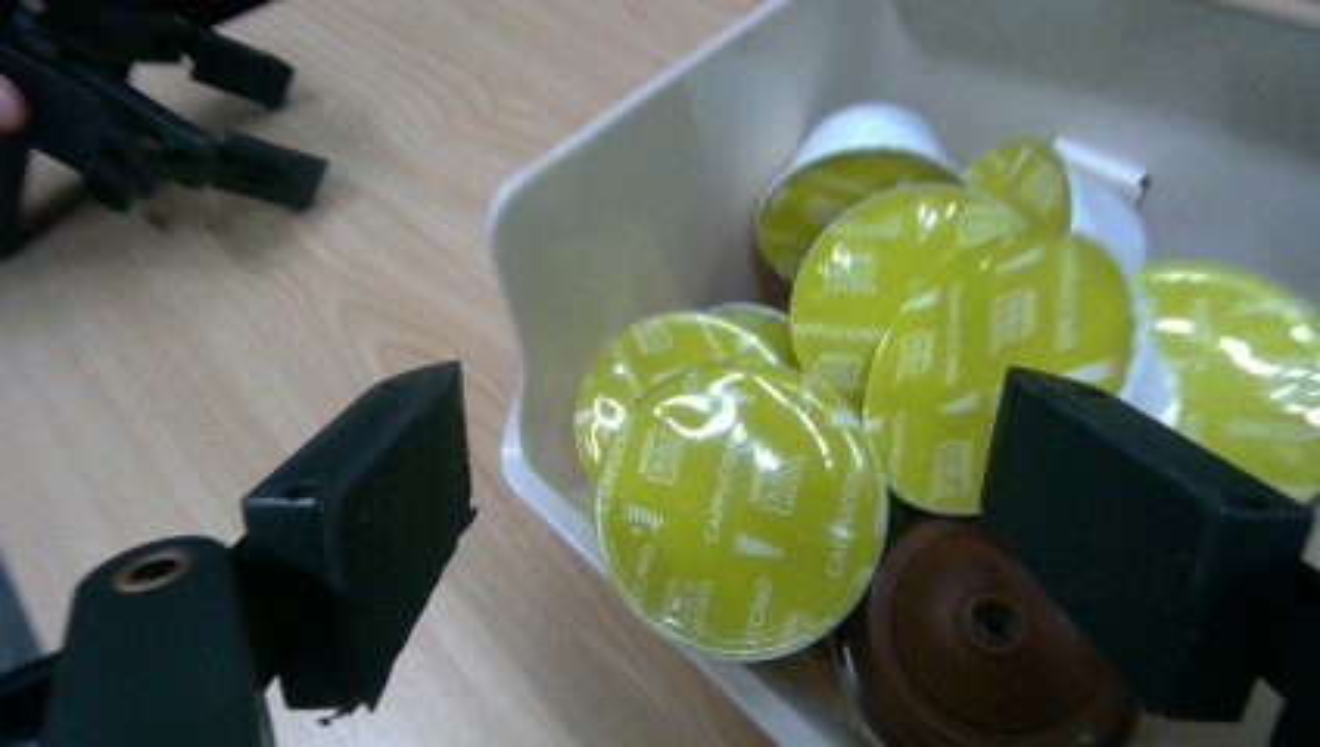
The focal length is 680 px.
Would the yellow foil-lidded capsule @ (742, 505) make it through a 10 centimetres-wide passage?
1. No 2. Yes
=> 2
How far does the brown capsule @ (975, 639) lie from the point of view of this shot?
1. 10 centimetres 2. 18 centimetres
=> 1
